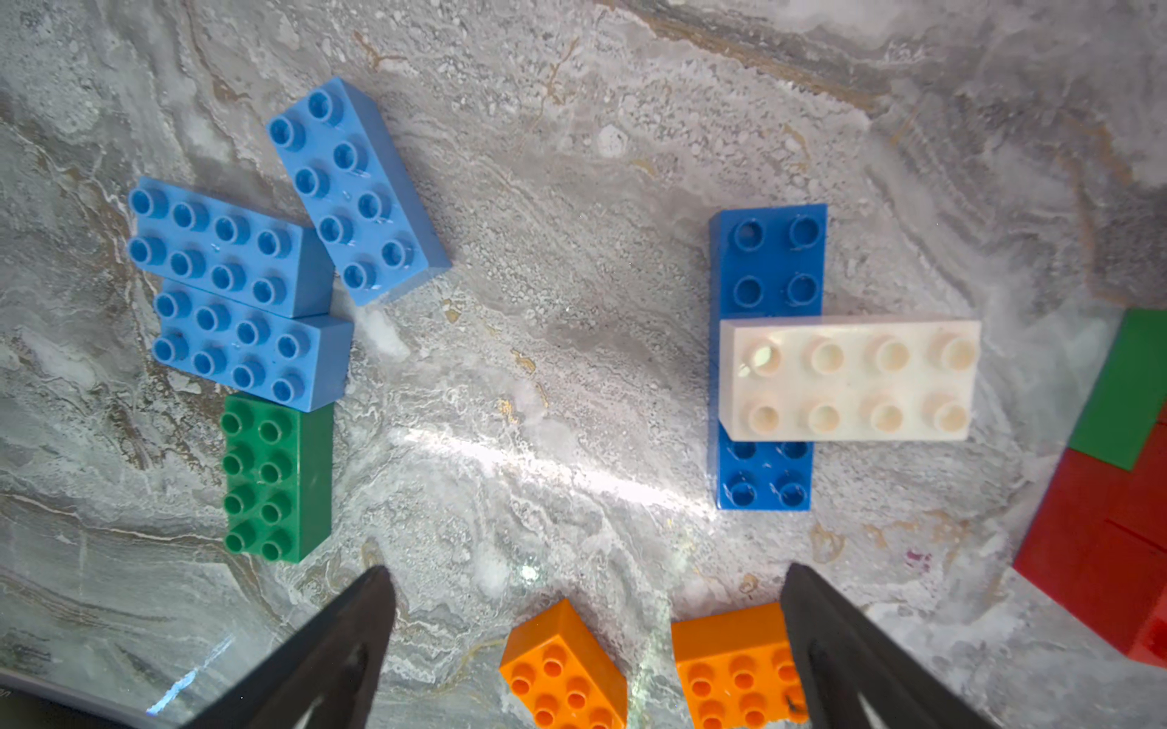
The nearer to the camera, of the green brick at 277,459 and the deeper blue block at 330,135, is the deeper blue block.
